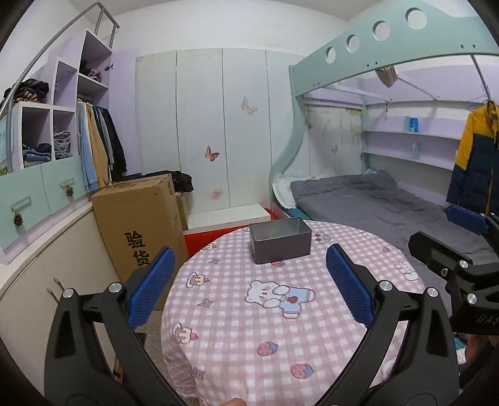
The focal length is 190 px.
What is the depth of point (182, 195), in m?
1.320
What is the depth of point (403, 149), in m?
1.338
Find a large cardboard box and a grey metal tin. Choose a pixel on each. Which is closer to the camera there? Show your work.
Large cardboard box: at (140, 230), depth ≈ 86.6 cm
Grey metal tin: at (281, 245), depth ≈ 42.9 cm
Comparison: 42.9 < 86.6
Answer: grey metal tin
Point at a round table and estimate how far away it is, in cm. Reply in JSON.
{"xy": [249, 318], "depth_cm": 27.9}
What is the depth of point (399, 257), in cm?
35.9
